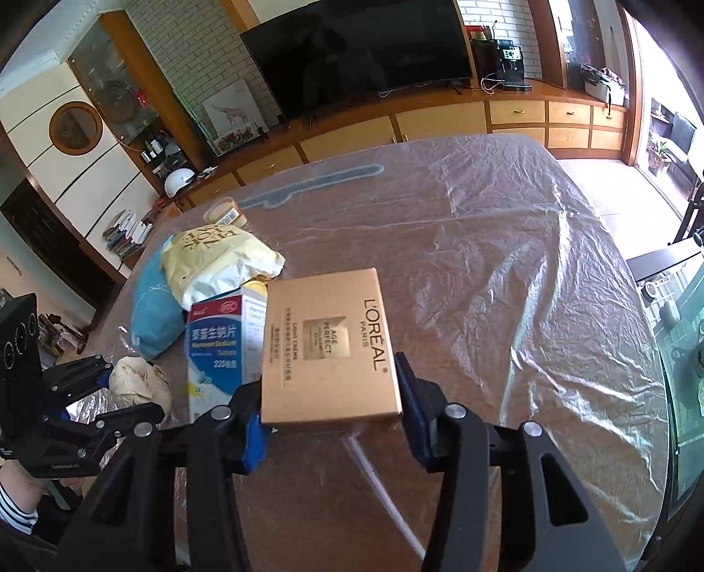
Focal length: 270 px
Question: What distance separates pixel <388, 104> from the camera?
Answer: approximately 1.28 m

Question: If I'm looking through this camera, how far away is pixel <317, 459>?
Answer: approximately 0.14 m

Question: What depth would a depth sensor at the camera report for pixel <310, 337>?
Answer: approximately 0.09 m

